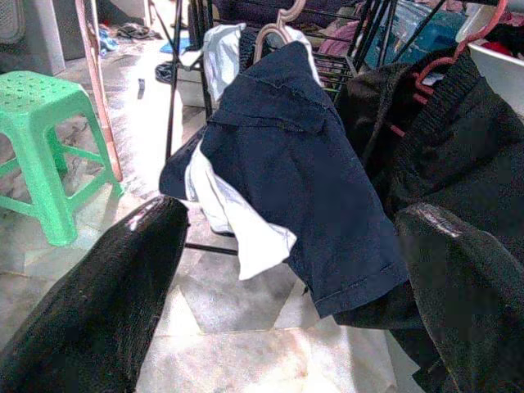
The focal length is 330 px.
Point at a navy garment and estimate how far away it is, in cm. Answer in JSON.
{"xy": [275, 142], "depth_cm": 35.5}
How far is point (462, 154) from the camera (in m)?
0.327
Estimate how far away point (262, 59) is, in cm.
32.5
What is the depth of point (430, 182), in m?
0.354
